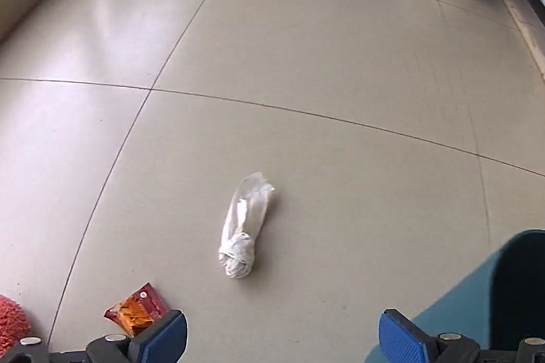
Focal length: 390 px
(1) Sweeping the white wad farther from the orange wrapper: fingers go on which side of the white wad, left or right, in the camera view?
Solution: Left
(2) A point one quarter of the way from the orange wrapper toward the white wad lies on which side of the orange wrapper, left or right?
Solution: Right
(3) Which has less clearance from the photo's top edge, the white wad or the orange wrapper?
Solution: The white wad
